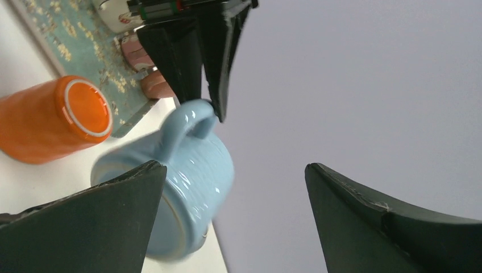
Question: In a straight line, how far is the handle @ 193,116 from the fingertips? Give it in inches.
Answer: I estimate 1.7 in.

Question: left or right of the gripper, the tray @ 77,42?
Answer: Confirmed: left.

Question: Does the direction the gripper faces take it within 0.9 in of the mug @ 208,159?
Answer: no

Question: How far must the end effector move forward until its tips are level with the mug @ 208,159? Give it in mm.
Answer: That'd be 25 mm.

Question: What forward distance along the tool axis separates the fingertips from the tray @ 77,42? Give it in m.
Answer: The tray @ 77,42: 0.297 m.

